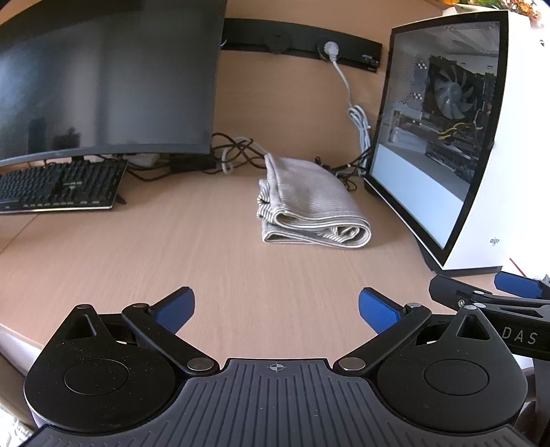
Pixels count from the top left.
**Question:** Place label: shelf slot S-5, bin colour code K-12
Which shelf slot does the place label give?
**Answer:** S-5

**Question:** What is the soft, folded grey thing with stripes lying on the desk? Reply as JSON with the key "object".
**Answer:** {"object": "folded striped cloth or garment"}

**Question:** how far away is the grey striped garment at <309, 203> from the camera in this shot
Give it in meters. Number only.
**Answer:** 0.386

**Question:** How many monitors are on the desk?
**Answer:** One monitor

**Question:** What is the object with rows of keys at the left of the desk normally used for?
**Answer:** It is used for typing into a computer.

